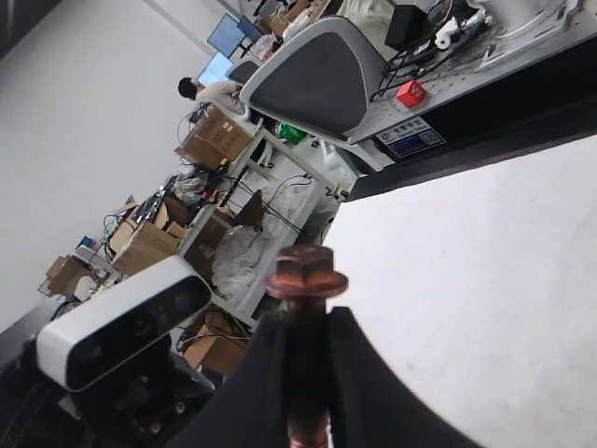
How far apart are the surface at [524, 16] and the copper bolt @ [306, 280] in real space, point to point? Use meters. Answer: They're about 0.709 m apart.
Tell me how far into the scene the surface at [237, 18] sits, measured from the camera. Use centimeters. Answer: The camera is 419.4 cm from the surface at [237, 18].
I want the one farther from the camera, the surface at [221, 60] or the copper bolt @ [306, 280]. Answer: It would be the surface at [221, 60].
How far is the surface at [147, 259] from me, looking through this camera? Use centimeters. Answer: It's roughly 223.9 cm from the lens.
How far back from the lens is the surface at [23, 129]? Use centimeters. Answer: The camera is 358.7 cm from the surface at [23, 129].
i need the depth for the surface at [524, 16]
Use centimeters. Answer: 66.5 cm.
